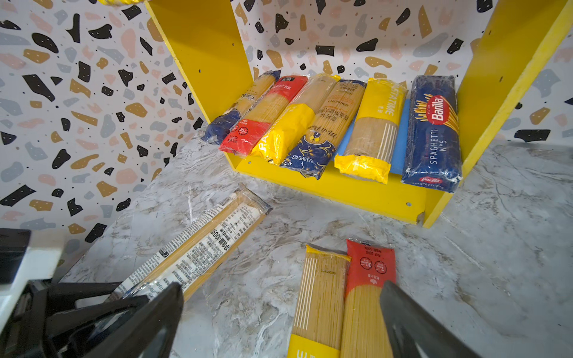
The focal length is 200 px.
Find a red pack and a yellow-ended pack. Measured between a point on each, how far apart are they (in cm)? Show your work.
Red pack: pixel (373, 264), depth ≈ 35.7 cm
Yellow-ended pack: pixel (285, 132), depth ≈ 38.7 cm
Difference in the image plane ≈ 27.5 cm
Depth difference = 38.7 - 35.7 = 3.0 cm
Total distance = sqrt(difference in the image plane^2 + depth difference^2) = sqrt(27.5^2 + 3.0^2) = 27.7 cm
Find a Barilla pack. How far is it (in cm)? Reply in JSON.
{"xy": [432, 164], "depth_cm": 27.7}
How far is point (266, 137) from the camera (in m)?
0.394
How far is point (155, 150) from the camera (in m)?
0.734
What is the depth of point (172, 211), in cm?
56.8
